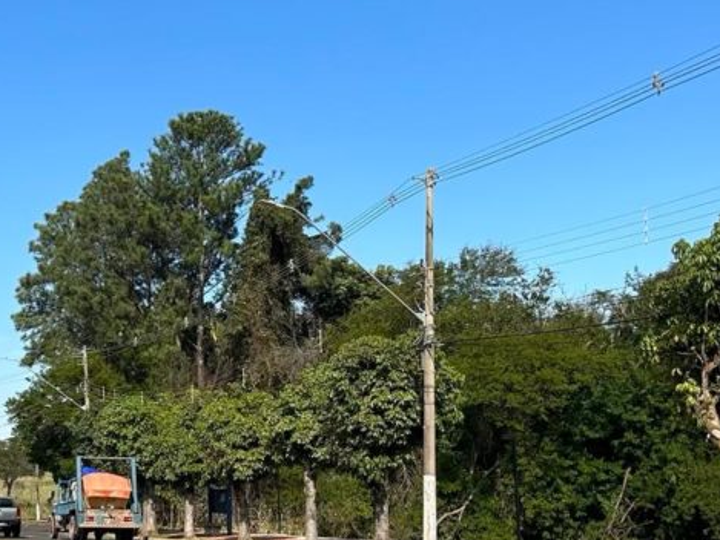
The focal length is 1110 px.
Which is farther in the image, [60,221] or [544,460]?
[60,221]

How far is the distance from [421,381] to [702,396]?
40.3 feet

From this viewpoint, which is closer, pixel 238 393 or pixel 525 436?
pixel 525 436

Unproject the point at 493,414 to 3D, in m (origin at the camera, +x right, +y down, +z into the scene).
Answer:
(4.64, 5.05, 38.39)

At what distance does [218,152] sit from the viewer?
68.7 m

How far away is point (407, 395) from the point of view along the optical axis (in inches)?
1218

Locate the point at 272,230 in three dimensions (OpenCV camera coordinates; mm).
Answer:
(-4328, -1926, 55833)

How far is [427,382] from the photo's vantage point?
28783mm

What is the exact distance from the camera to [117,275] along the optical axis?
69.6m

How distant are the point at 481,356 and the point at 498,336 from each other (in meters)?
1.07

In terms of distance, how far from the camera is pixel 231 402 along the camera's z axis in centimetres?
4327

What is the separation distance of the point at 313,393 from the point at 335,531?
597 inches

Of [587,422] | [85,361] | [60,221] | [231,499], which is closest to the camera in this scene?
[587,422]

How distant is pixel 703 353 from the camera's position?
2030 centimetres

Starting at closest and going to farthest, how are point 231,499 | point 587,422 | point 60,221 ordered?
1. point 587,422
2. point 231,499
3. point 60,221

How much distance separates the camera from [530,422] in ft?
125

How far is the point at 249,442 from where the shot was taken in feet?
134

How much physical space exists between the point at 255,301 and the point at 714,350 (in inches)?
1437

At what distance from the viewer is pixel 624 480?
35.0m

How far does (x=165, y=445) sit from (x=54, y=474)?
2937cm

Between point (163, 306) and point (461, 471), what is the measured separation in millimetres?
28451

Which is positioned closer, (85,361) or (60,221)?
(85,361)

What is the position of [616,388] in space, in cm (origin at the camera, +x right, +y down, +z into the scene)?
(831, 386, 3563)
